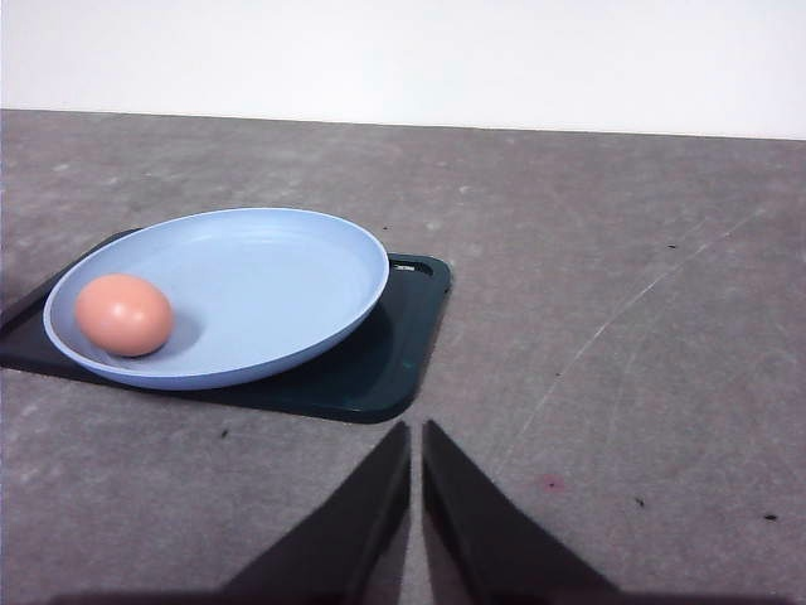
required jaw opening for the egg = 5.2 centimeters
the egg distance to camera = 29.8 centimeters
